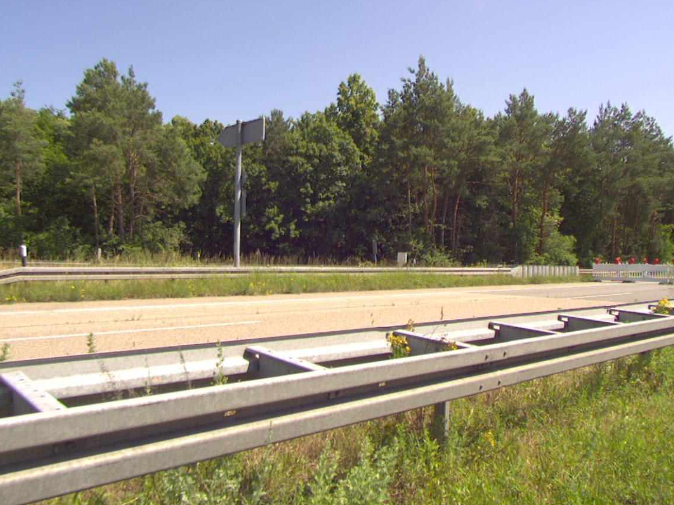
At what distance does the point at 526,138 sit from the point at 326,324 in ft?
158

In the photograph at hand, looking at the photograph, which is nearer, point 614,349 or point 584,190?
point 614,349

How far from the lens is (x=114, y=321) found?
946cm

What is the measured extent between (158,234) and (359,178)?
17074 millimetres

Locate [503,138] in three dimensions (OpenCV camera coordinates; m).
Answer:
(13.58, -9.07, 49.53)

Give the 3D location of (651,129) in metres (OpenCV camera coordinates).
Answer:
(33.16, -12.49, 65.10)

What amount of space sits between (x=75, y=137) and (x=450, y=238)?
33.5 meters

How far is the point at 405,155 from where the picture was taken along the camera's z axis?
4239cm

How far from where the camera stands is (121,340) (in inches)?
287

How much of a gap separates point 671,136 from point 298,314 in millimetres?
65813

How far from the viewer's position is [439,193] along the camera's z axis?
54248mm

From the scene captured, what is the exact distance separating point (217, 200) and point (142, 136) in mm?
10753

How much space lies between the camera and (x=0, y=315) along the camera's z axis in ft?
32.4

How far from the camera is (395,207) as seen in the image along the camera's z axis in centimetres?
5301

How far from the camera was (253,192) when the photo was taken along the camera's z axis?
48.4m

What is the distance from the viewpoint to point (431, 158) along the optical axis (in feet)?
137

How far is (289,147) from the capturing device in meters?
47.3

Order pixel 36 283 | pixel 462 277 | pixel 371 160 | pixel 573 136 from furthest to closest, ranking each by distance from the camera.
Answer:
pixel 371 160
pixel 573 136
pixel 462 277
pixel 36 283

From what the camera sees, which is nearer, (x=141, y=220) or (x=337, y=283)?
(x=337, y=283)

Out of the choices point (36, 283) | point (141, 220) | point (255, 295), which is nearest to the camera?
point (36, 283)

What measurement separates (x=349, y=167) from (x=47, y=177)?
24979mm

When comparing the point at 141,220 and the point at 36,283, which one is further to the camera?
the point at 141,220

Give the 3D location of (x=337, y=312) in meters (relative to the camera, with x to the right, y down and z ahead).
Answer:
(-0.01, 1.15, 11.67)
